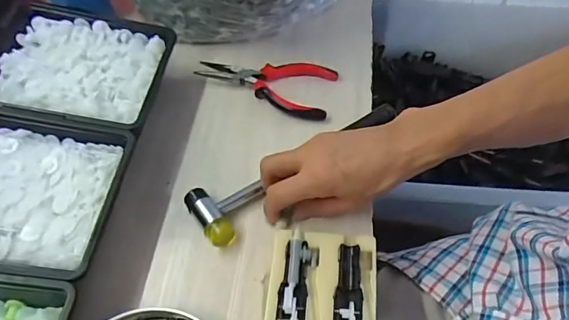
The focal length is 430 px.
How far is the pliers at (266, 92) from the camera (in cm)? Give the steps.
Opposite edges: (194, 72), (326, 113)
Physical size across the view: about 15.8 cm
Size in pixels = sqrt((326 - 194)^2 + (113 - 72)^2) = 138 px
Distance from the camera = focal length * physical size / size in pixels = 430 * 15.8 / 138 = 49.2 cm
